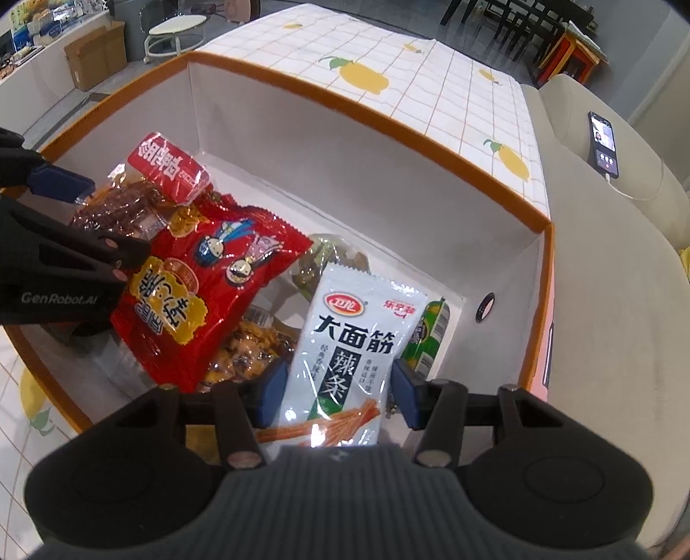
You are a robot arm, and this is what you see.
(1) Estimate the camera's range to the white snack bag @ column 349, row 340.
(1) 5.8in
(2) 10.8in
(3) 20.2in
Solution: 1
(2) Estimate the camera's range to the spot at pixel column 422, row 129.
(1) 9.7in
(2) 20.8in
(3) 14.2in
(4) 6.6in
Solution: 3
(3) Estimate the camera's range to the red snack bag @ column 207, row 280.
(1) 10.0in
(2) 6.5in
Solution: 2
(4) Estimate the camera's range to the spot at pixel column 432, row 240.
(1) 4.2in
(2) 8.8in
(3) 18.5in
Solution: 2
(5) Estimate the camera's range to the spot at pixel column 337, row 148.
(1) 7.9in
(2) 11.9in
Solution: 1
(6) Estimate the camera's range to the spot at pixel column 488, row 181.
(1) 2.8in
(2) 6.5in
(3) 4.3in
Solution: 2
